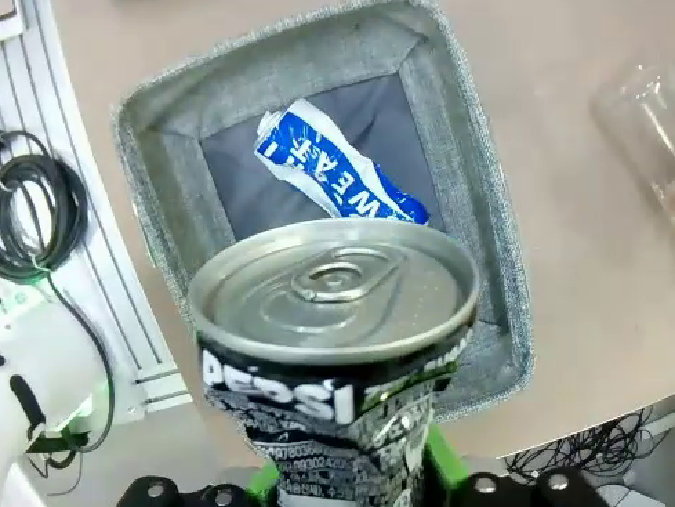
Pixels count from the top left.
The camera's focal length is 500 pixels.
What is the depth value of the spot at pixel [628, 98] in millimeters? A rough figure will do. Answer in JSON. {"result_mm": 357}
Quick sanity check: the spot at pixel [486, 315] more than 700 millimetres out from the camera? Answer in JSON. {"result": false}
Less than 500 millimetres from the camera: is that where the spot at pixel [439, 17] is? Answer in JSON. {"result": true}
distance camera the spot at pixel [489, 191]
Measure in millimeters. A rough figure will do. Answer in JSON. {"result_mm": 317}
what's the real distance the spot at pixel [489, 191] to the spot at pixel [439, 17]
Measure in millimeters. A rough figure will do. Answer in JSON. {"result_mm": 117}
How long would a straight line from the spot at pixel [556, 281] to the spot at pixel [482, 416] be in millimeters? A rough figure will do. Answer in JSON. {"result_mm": 142}
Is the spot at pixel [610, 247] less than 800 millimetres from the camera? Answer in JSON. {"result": true}
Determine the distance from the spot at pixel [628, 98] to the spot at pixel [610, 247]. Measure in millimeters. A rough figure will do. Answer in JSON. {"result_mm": 131}
